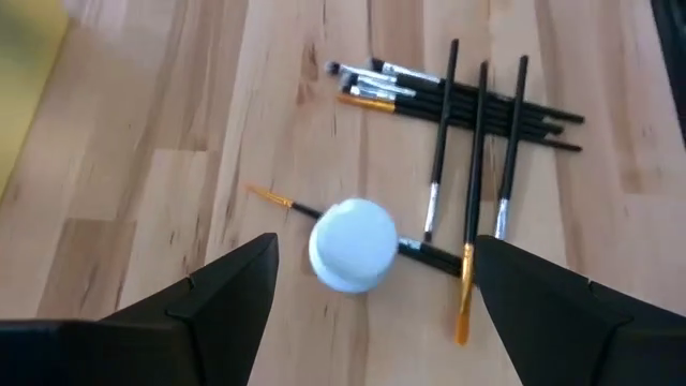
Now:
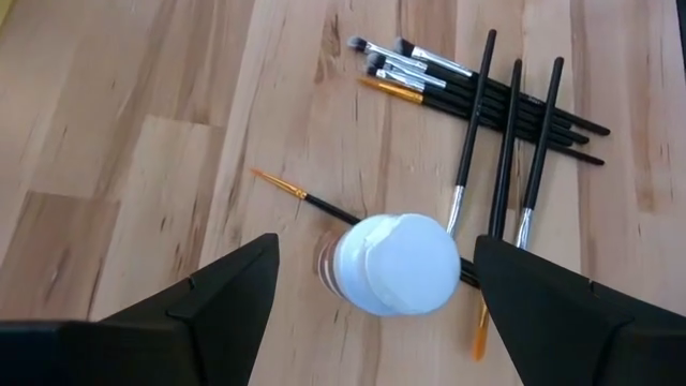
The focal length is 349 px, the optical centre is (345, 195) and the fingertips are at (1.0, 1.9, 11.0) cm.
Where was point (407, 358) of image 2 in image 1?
[395, 345]
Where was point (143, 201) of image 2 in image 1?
[155, 219]
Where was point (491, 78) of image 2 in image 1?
[458, 82]
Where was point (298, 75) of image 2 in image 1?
[282, 100]
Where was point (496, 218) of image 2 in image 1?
[471, 209]
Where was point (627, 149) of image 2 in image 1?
[606, 134]
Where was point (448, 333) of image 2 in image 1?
[433, 321]
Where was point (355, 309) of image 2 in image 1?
[343, 301]
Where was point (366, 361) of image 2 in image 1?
[355, 350]
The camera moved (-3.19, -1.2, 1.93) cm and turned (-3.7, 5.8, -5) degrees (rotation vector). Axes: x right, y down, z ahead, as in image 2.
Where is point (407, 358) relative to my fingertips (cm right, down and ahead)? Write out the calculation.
Same point in image 1: (395, 345)
Lens distortion: small
Corrected for the turn = (395, 345) rotated by (3.7, -5.8, 5) degrees = (347, 320)
Shift in x = 347 - 407 = -60 px
Pixels from centre = 347 - 345 = 2 px
Depth = (focal length × move right - pixels from centre × move ahead) / shift = (349 × (-3.19) - 2 × 1.93) / (-60) = (-1113.31 - 3.86) / (-60) = -1117.17 / (-60) = 18.6 cm
Right of the camera = (x - centre x) × depth / focal length = (407 - 345) × 18.6 / 349 = 3.3 cm
Down from the camera = (y - centre y) × depth / focal length = (358 - 195) × 18.6 / 349 = 8.7 cm
Offset = (right, down, depth) - fingertips = (3.3, 8.7, 18.6) - (1.0, 1.9, 11.0) = (2.3, 6.8, 7.6) cm
If I closed now, would that point be between the fingertips? no
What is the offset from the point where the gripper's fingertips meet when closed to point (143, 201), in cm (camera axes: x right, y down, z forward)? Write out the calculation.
Same point in image 1: (155, 219)
Lens distortion: small
Corrected for the turn = (155, 219) rotated by (3.7, -5.8, 5) degrees = (106, 178)
Shift in x = 106 - 143 = -37 px
Pixels from centre = 106 - 345 = -239 px
Depth = (focal length × move right - pixels from centre × move ahead) / shift = (349 × (-3.19) - (-239) × 1.93) / (-37) = (-1113.31 - (-461.27)) / (-37) = -652.04 / (-37) = 17.6 cm
Right of the camera = (x - centre x) × depth / focal length = (143 - 345) × 17.6 / 349 = -10.2 cm
Down from the camera = (y - centre y) × depth / focal length = (201 - 195) × 17.6 / 349 = 0.3 cm
Offset = (right, down, depth) - fingertips = (-10.2, 0.3, 17.6) - (1.0, 1.9, 11.0) = (-11.2, -1.6, 6.6) cm
If I closed now, would that point be between the fingertips? no
